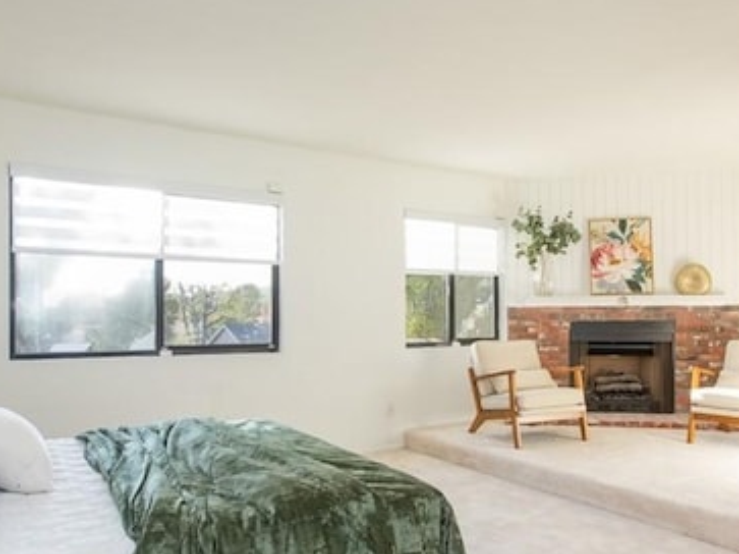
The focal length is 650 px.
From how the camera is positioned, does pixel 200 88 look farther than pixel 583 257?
No

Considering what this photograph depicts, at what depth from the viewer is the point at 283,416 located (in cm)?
482

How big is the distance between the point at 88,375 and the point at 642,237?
188 inches

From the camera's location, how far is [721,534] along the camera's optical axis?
9.71 ft

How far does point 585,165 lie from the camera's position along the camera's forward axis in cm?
564

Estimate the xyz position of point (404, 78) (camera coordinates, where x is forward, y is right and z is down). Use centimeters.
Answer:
(363, 20, -108)

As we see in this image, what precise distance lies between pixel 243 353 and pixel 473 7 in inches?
114

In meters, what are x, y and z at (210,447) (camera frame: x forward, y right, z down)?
(2.50, -0.61, 0.66)

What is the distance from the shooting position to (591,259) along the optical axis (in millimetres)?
6059

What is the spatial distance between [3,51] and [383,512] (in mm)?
2930

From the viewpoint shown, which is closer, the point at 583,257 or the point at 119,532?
the point at 119,532

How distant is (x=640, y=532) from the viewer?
10.5 feet

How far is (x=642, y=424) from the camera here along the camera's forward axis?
5.31 metres

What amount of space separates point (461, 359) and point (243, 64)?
333 centimetres

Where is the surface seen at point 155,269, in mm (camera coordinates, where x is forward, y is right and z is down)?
(4500, -1439, -35)

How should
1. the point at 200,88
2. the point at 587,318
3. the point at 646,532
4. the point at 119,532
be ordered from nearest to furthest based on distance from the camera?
the point at 119,532 → the point at 646,532 → the point at 200,88 → the point at 587,318

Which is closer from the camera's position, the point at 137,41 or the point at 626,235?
the point at 137,41

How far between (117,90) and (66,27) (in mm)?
798

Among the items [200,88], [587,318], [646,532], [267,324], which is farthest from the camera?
[587,318]

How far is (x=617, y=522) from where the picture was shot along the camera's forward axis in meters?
3.37

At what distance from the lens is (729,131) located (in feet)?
14.9

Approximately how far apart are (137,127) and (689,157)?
4.26m

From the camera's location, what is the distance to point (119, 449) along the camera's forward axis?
2.67 metres
